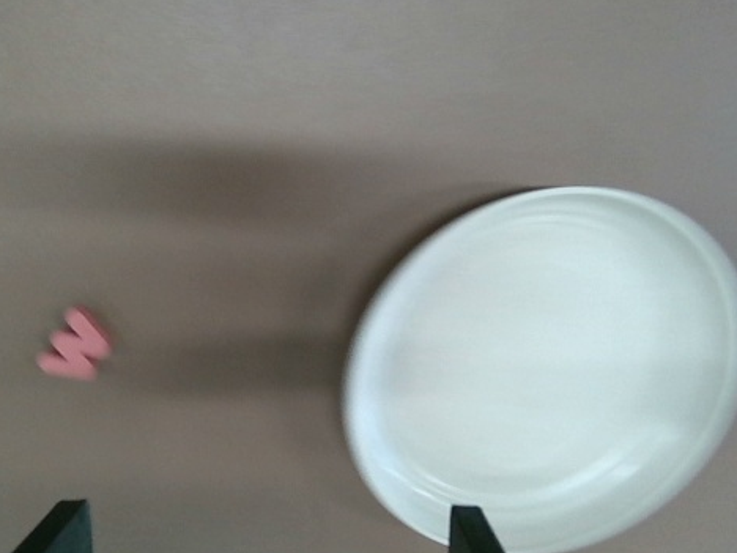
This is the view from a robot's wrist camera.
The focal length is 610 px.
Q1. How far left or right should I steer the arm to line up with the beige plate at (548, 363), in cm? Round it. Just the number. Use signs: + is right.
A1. 13

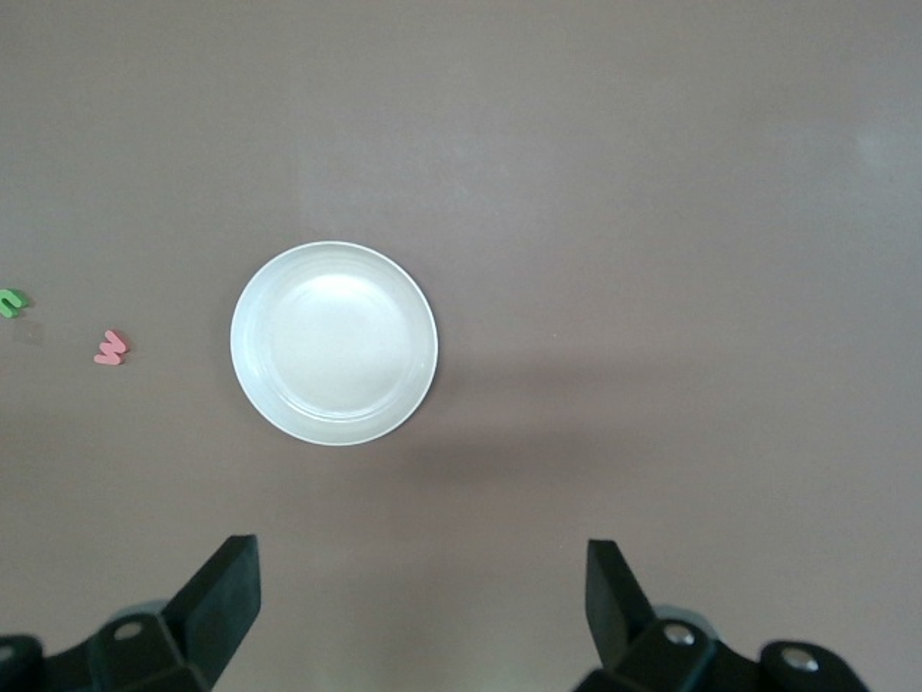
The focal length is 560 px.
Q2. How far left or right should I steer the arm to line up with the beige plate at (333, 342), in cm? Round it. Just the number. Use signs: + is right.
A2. -12

